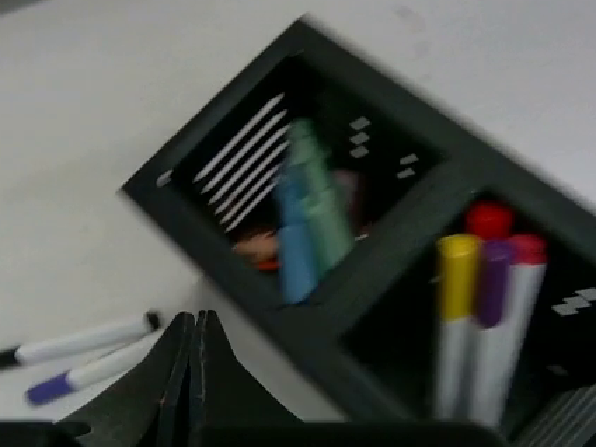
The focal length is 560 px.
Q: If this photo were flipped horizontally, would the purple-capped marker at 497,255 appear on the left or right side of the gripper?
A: left
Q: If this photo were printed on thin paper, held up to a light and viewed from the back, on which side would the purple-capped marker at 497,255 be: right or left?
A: left
